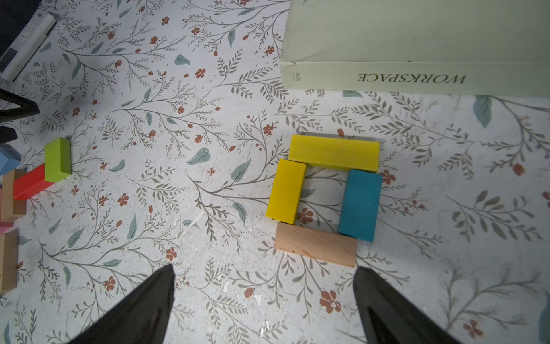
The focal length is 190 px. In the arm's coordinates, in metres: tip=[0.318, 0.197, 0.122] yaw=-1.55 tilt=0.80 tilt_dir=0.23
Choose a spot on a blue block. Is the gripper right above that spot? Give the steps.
Blue block: at (363, 185)
Where the gripper would land: (290, 257)
Gap right in the image ≈ 0.075 m
Gap up in the image ≈ 0.063 m
Image right, in the arm's axes = (cos(yaw), sin(yaw)) = (cos(-1.55), sin(-1.55)) = (0.021, -1.000)
Image up, in the arm's axes = (-sin(yaw), cos(yaw)) = (1.000, 0.021)
Move = gap right × image right + gap up × image up = 0.075 × (0.021, -1.000) + 0.063 × (1.000, 0.021) = (0.065, -0.074) m
Goal = tip + move = (0.318, 0.197) + (0.065, -0.074) = (0.383, 0.123) m
Distance to move = √(0.065² + (-0.074)²) = 0.098 m
Lined up (within 0.02 m)? 0.098 ≥ 0.02, so no
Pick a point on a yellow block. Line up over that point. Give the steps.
Yellow block: at (285, 191)
Where the gripper would land: (290, 257)
Gap right in the image ≈ -0.002 m
Gap up in the image ≈ 0.061 m
Image right, in the arm's axes = (cos(yaw), sin(yaw)) = (cos(-1.55), sin(-1.55)) = (0.021, -1.000)
Image up, in the arm's axes = (-sin(yaw), cos(yaw)) = (1.000, 0.021)
Move = gap right × image right + gap up × image up = -0.002 × (0.021, -1.000) + 0.061 × (1.000, 0.021) = (0.061, 0.003) m
Goal = tip + move = (0.318, 0.197) + (0.061, 0.003) = (0.379, 0.200) m
Distance to move = √(0.061² + 0.003²) = 0.061 m
Already lined up (within 0.02 m)? 0.061 ≥ 0.02, so no
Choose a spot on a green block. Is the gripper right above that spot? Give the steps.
Green block: at (58, 170)
Where the gripper would land: (290, 257)
Gap right in the image ≈ -0.339 m
Gap up in the image ≈ 0.104 m
Image right, in the arm's axes = (cos(yaw), sin(yaw)) = (cos(-1.55), sin(-1.55)) = (0.021, -1.000)
Image up, in the arm's axes = (-sin(yaw), cos(yaw)) = (1.000, 0.021)
Move = gap right × image right + gap up × image up = -0.339 × (0.021, -1.000) + 0.104 × (1.000, 0.021) = (0.097, 0.341) m
Goal = tip + move = (0.318, 0.197) + (0.097, 0.341) = (0.415, 0.538) m
Distance to move = √(0.097² + 0.341²) = 0.355 m
Lined up (within 0.02 m)? 0.355 ≥ 0.02, so no
